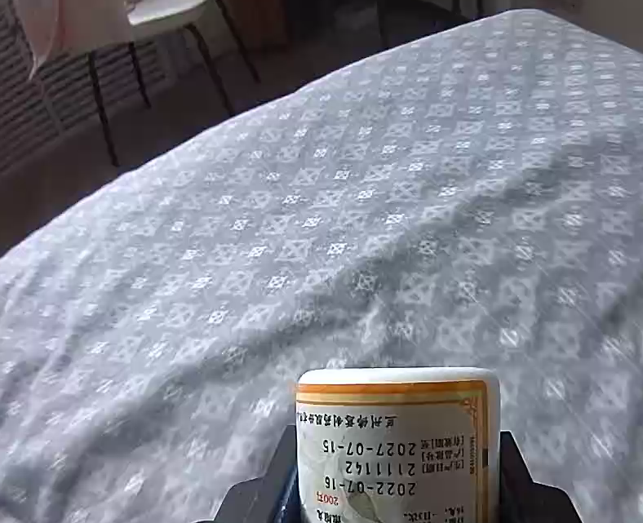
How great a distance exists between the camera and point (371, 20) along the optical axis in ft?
5.329

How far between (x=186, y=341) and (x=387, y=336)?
0.112m

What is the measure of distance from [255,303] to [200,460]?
0.093 metres

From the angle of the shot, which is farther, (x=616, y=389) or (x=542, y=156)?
(x=542, y=156)

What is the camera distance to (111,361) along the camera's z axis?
27.9 cm

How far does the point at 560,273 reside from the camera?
242 millimetres

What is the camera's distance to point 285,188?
0.352 meters

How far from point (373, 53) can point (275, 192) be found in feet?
4.142

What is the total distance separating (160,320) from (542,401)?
0.216 metres

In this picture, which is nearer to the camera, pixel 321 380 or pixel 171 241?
pixel 321 380

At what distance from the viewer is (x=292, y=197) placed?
343mm

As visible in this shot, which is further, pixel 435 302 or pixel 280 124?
pixel 280 124

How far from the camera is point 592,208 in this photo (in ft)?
0.864

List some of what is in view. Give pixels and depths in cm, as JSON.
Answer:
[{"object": "pill bottle", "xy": [396, 510], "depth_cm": 7.5}, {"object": "grey patterned bedspread", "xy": [555, 267], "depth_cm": 24.6}]

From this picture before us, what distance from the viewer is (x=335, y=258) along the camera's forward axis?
28.9 cm

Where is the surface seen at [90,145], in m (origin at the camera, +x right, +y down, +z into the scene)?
(-0.758, -0.386, 1.494)

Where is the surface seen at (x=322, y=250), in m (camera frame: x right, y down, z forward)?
(0.001, -0.006, 0.296)

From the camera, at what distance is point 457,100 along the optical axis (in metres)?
0.382
